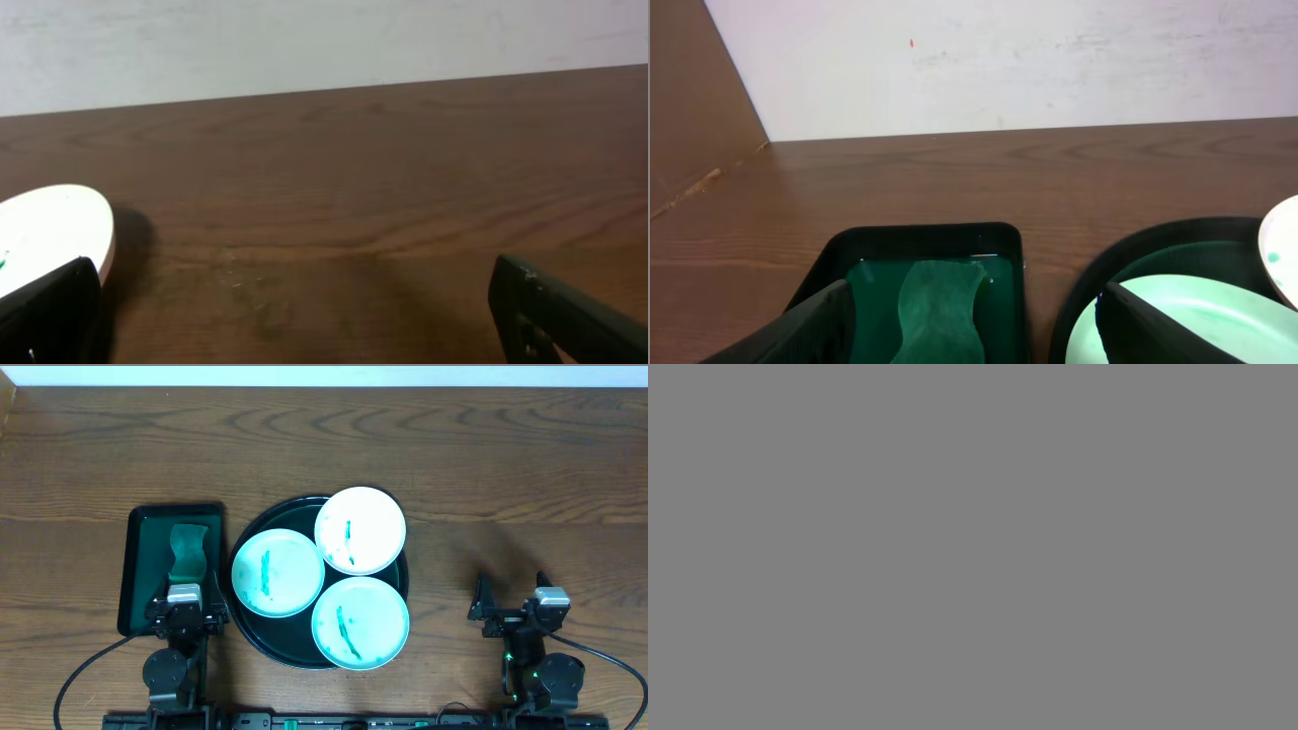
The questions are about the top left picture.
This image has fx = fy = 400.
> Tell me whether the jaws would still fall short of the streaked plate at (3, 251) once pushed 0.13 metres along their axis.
yes
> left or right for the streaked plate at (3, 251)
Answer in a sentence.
In the photo, the streaked plate at (3, 251) is found to the left of the gripper.
